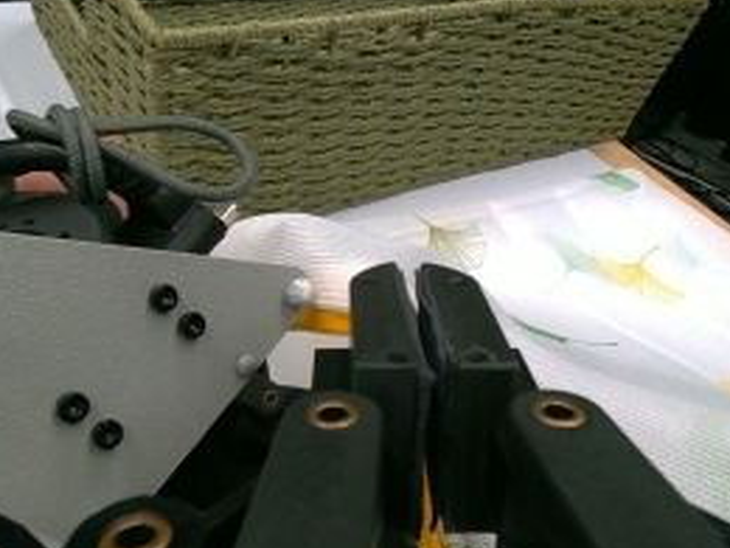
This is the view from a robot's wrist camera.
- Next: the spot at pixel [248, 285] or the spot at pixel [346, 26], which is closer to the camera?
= spot at pixel [248, 285]
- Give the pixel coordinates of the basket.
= [352, 91]
